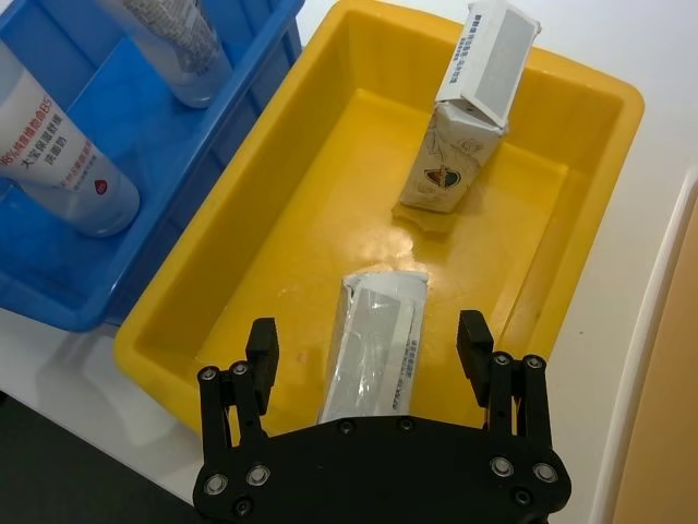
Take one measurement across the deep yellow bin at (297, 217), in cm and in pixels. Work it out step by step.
Actual size ≈ 18.0 cm
Edge pixels: (242, 145), (551, 349)
Size in the image = √((551 − 242)² + (349 − 145)²) = 370 px
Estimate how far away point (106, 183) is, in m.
0.258
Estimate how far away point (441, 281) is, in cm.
26.8
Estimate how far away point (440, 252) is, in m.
0.273
